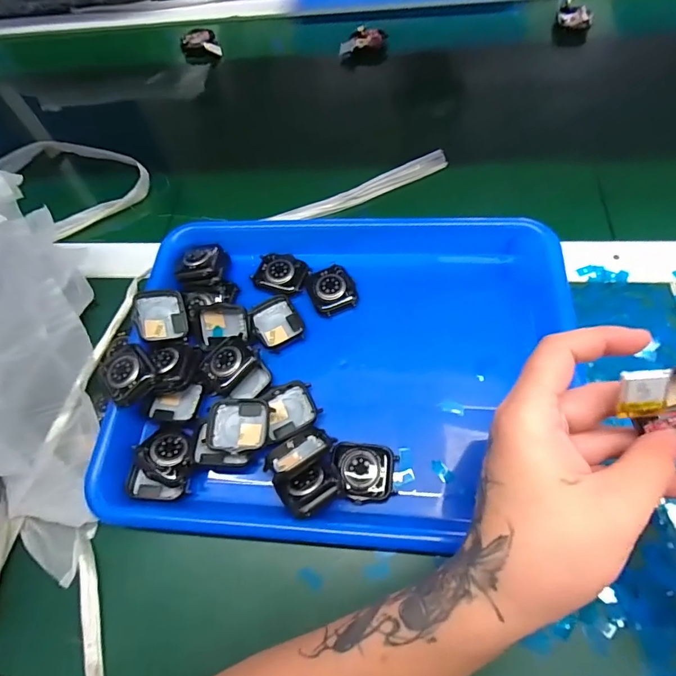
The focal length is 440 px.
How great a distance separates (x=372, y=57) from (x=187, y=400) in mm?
473

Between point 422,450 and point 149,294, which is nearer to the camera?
point 422,450

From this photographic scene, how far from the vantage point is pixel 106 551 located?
30.1 centimetres

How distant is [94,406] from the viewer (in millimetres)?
330

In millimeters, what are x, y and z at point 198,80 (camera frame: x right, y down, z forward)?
(-232, -427, 728)

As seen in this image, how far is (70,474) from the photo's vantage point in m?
0.316

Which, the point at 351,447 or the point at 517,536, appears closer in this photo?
the point at 517,536

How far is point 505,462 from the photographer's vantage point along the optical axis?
193mm

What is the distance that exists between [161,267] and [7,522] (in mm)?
213

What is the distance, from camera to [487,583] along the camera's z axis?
0.184m

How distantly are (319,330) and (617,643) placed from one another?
0.270m

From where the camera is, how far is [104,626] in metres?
0.280

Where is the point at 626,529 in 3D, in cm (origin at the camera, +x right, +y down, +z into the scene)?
(11.4, 7.6, 17.4)

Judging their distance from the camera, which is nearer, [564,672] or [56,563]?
[564,672]

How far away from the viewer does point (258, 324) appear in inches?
14.11

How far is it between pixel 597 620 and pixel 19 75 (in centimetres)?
98.9

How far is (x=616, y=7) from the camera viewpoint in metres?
0.617

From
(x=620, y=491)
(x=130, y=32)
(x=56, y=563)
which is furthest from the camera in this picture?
(x=130, y=32)

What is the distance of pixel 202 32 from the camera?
1.869ft

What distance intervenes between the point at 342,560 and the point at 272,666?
80 millimetres

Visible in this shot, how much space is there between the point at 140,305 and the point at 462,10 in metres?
0.579

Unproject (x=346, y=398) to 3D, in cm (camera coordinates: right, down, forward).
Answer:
(0.6, 4.5, 32.6)

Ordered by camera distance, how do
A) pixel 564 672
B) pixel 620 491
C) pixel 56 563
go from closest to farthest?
pixel 620 491
pixel 564 672
pixel 56 563
